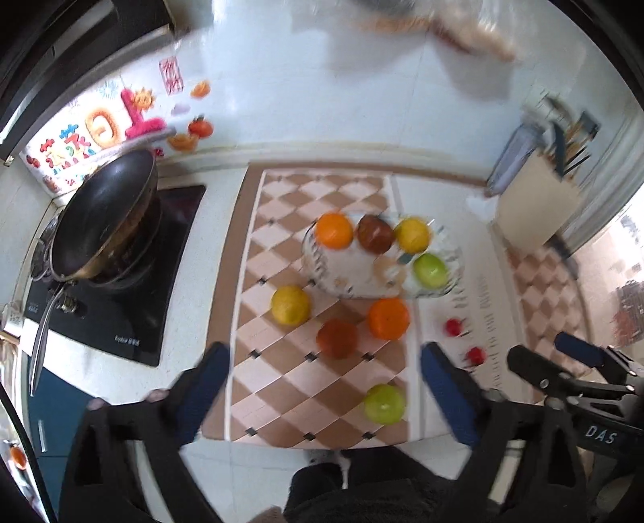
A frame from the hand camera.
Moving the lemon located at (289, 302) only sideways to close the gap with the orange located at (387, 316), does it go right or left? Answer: Right.
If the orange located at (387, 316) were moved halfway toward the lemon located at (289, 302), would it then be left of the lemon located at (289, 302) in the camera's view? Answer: No.
